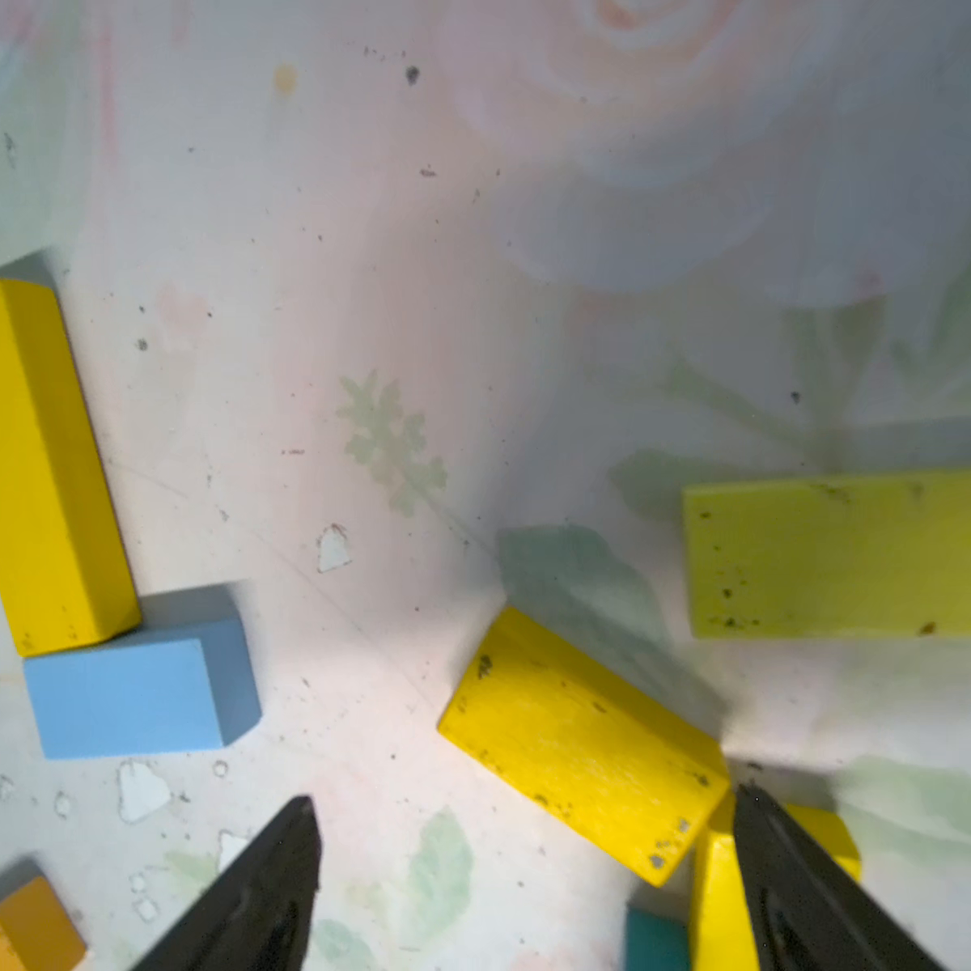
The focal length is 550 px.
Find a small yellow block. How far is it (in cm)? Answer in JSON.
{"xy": [718, 905], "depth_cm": 11.8}
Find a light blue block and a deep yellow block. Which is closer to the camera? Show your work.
Light blue block: at (158, 693), depth ~ 14.2 cm
Deep yellow block: at (557, 726), depth ~ 12.0 cm
Comparison: 12.0 < 14.2
Closer: deep yellow block
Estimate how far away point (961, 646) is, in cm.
11.5
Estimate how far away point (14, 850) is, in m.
0.18
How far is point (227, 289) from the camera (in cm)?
14.1
